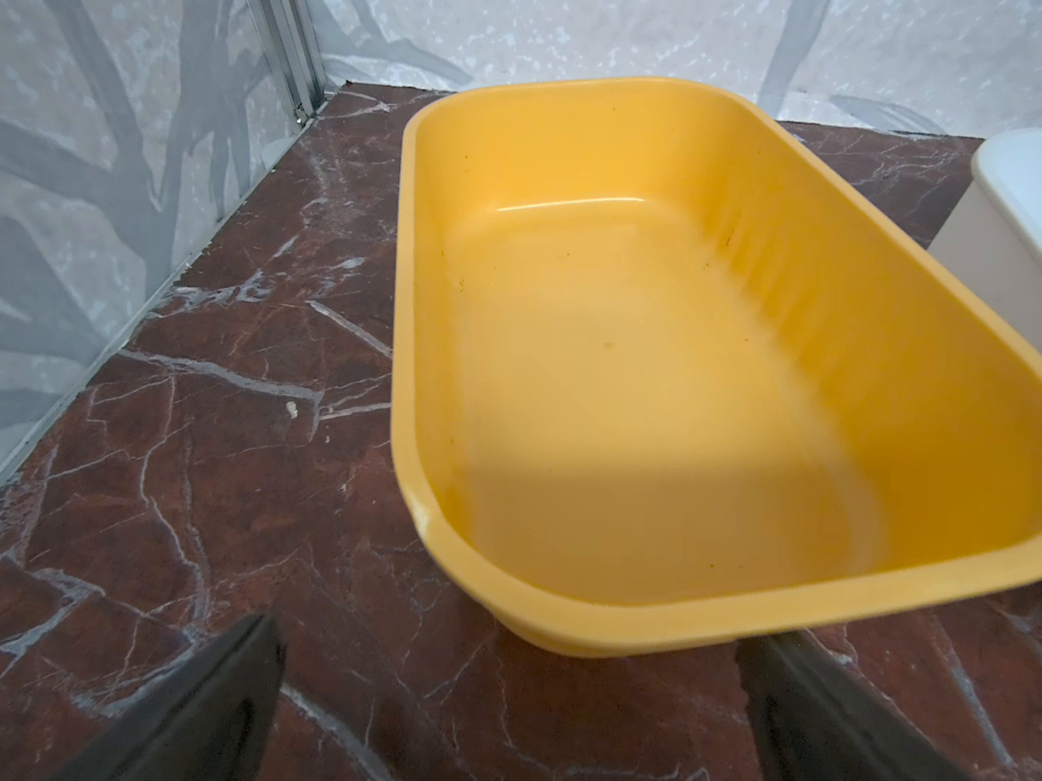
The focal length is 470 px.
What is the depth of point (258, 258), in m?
0.26
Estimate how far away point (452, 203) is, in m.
0.26
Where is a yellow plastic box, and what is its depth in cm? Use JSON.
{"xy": [727, 429], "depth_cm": 19.3}
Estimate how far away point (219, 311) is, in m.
0.24
